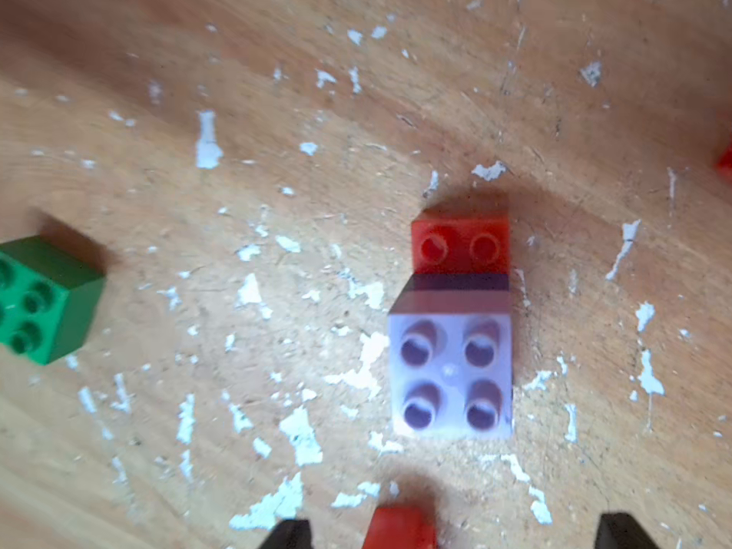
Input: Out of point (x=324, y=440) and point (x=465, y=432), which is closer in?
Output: point (x=465, y=432)
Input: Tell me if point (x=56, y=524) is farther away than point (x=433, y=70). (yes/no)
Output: yes
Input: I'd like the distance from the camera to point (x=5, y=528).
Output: 26.7 cm
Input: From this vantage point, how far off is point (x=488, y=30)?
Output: 16.3 cm
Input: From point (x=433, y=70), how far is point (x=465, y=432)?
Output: 10.9 cm
